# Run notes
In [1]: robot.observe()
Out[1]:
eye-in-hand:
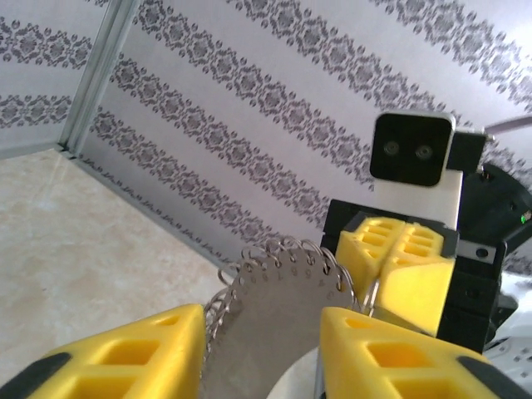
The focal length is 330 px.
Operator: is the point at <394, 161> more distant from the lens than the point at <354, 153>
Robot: no
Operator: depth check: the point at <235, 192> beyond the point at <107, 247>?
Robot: yes
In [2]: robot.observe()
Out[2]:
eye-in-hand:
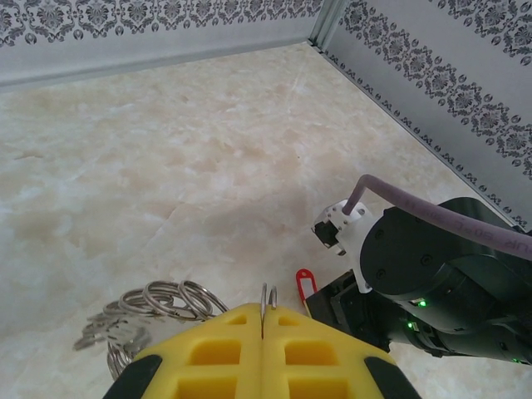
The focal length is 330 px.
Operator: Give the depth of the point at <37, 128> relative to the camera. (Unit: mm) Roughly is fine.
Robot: 400 mm
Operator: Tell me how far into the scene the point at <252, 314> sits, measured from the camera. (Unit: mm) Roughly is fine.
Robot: 84 mm
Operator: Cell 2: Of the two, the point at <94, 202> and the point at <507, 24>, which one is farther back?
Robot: the point at <507, 24>
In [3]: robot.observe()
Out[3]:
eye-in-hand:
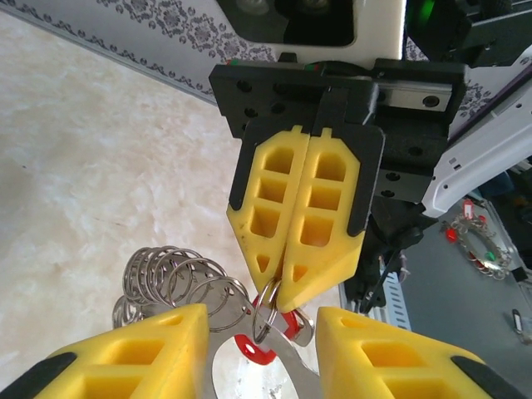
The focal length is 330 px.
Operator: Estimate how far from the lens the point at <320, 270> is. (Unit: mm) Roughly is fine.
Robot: 110 mm
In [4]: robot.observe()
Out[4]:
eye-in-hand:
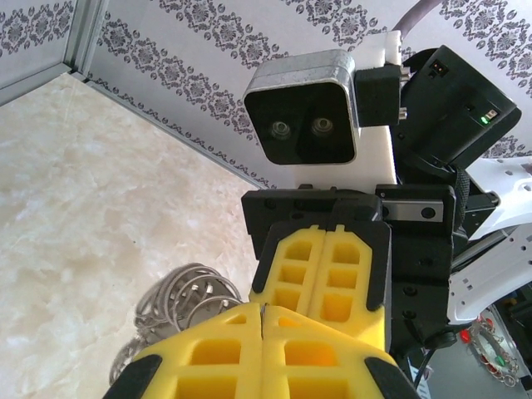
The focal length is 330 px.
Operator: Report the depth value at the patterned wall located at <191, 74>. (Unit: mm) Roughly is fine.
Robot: 670 mm
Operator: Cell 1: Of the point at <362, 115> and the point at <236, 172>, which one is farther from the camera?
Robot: the point at <236, 172>
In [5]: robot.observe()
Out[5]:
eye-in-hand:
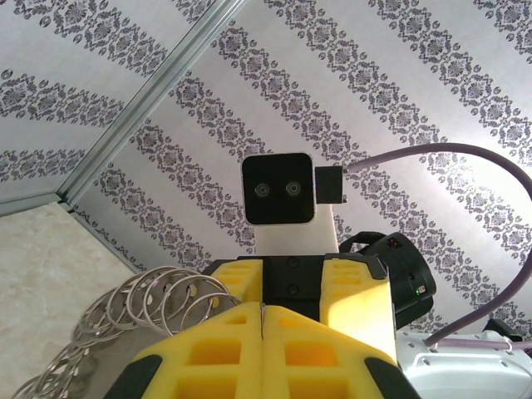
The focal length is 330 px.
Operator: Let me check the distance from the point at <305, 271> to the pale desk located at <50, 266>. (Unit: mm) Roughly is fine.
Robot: 504 mm
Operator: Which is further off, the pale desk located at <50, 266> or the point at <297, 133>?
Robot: the point at <297, 133>
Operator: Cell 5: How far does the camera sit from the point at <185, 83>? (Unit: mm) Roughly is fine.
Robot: 687 mm
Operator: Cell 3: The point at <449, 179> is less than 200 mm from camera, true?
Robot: no
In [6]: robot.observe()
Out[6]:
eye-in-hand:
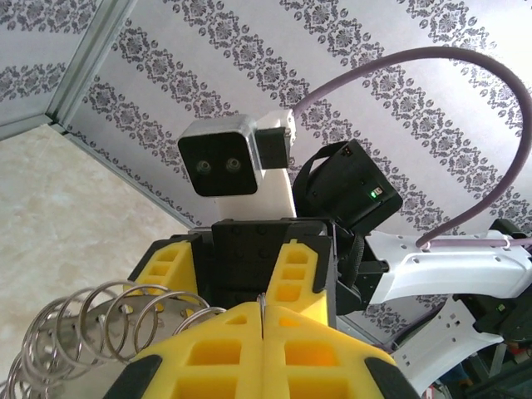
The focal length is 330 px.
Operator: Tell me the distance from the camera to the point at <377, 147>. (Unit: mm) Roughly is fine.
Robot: 682 mm
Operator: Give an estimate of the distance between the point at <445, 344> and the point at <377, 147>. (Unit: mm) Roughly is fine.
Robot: 390 mm
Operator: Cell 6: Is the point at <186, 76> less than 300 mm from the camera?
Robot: no
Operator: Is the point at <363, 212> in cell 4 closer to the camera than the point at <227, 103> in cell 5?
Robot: yes
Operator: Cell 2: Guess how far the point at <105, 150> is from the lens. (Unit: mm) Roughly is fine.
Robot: 411 mm
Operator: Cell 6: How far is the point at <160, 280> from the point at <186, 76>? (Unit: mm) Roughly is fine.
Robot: 578 mm
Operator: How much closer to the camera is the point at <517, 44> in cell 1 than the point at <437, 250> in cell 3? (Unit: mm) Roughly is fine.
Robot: 132 mm
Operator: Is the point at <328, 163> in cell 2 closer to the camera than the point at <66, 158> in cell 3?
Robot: no
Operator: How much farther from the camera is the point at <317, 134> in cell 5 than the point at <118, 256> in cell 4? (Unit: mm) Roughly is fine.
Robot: 264 mm
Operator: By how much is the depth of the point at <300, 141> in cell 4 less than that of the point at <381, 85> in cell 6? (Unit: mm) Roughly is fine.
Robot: 483 mm
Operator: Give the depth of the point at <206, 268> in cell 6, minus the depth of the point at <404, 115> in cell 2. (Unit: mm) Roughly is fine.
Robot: -524 mm
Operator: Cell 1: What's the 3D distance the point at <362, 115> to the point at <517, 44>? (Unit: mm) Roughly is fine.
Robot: 264 mm
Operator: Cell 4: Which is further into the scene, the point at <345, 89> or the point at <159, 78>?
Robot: the point at <159, 78>
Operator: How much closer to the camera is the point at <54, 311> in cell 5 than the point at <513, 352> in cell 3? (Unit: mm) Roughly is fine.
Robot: 117 mm
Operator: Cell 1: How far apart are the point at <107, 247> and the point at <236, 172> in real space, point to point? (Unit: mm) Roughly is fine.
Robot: 301 mm
